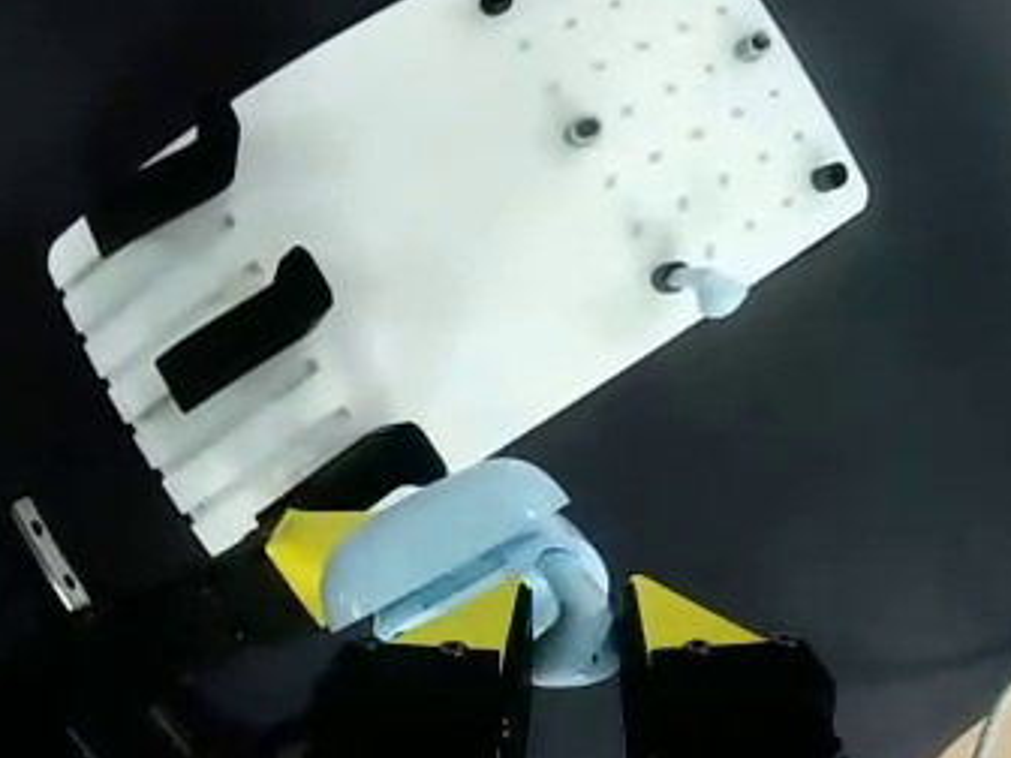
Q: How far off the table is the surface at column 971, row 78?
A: 0.0cm
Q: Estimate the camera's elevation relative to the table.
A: 22.5cm
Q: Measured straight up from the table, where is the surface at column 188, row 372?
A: 3.1cm
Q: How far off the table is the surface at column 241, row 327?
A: 2.7cm
